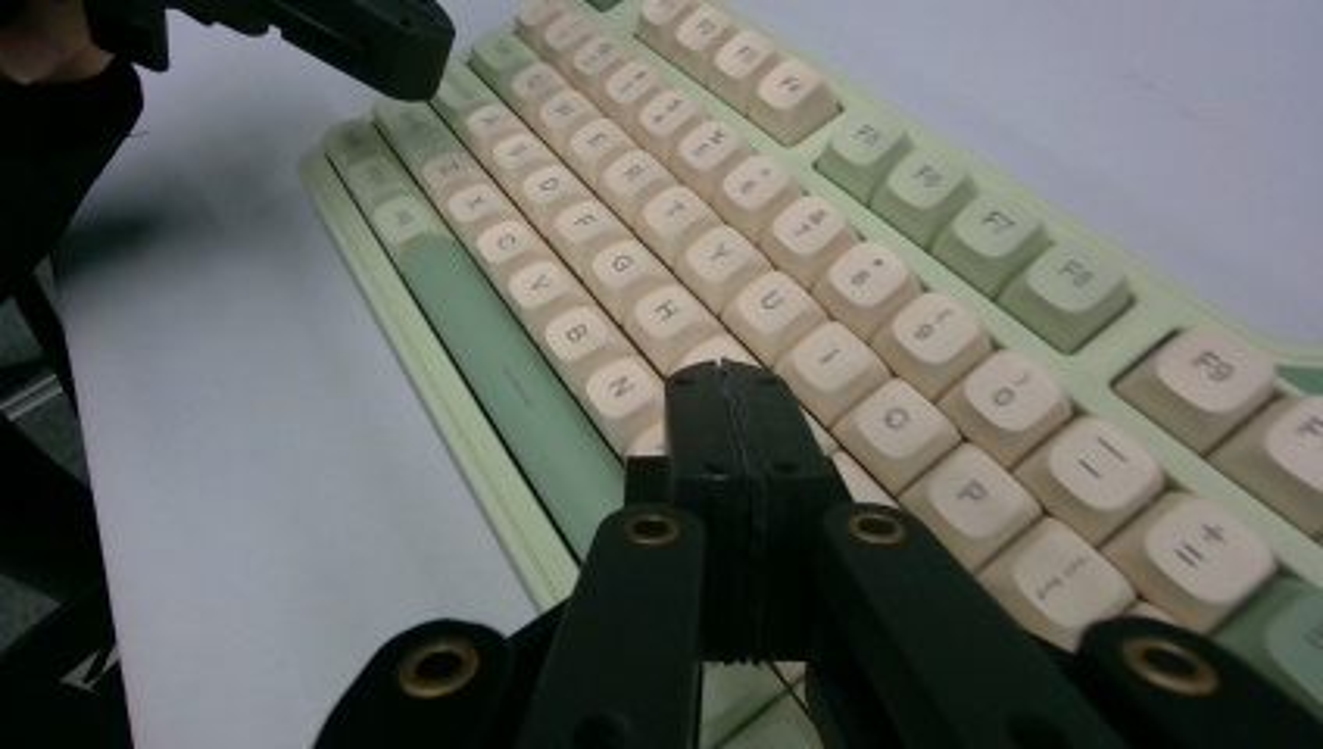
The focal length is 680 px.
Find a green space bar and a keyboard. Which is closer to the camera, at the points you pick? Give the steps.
Green space bar: pixel (566, 460), depth: about 14.3 cm
Keyboard: pixel (650, 204), depth: about 17.3 cm
Depths: 14.3 < 17.3
Closer: green space bar
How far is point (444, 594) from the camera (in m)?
0.161
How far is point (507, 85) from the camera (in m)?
0.217
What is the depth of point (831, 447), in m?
0.136
